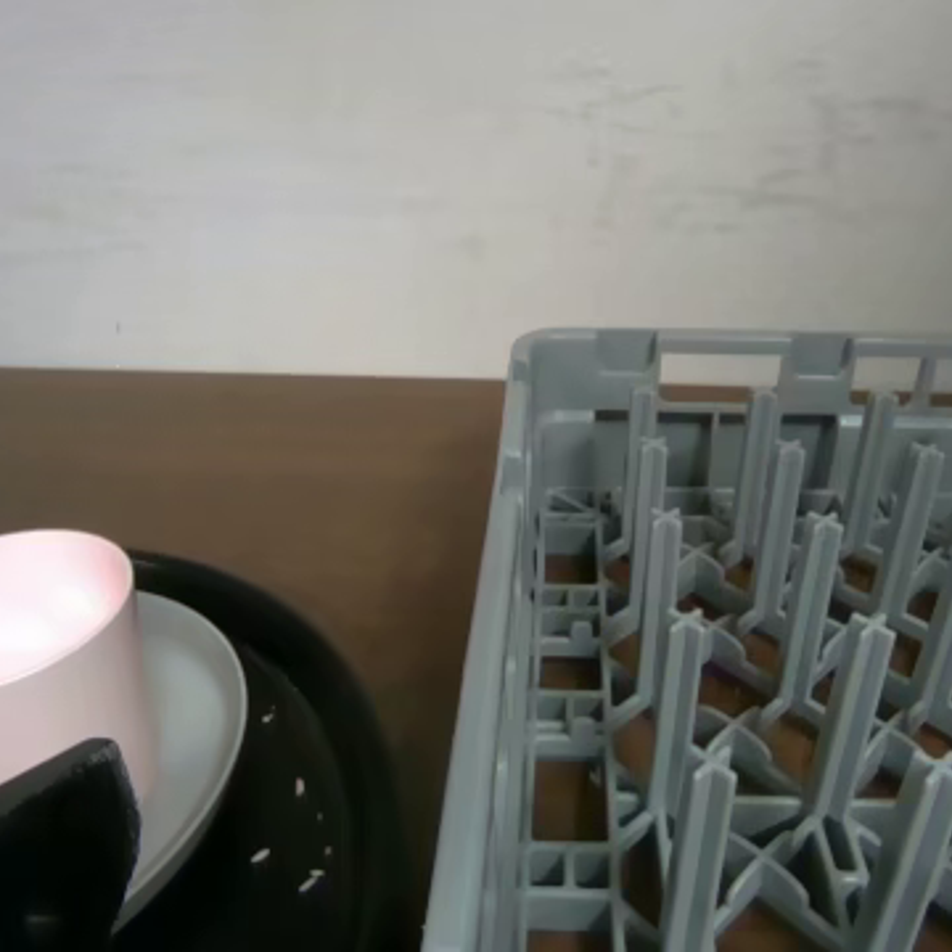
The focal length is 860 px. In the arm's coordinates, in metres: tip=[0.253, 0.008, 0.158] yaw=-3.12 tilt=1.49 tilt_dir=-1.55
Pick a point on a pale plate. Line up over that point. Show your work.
Pale plate: at (194, 673)
Where the gripper would land: below the picture
Gap right in the picture ~ -0.137 m
Gap up in the picture ~ 0.191 m
Picture right, in the arm's axes = (cos(yaw), sin(yaw)) = (cos(-3.12), sin(-3.12)) = (-1.000, -0.022)
Picture up, in the arm's axes = (-sin(yaw), cos(yaw)) = (0.022, -1.000)
Move = gap right * picture right + gap up * picture up = -0.137 * (-1.000, -0.022) + 0.191 * (0.022, -1.000) = (0.141, -0.188) m
New position = tip + move = (0.253, 0.008) + (0.141, -0.188) = (0.394, -0.180) m
Distance to move = sqrt(0.141**2 + (-0.188)**2) = 0.235 m
Already lined up (within 0.02 m)? 0.235 >= 0.02, so no
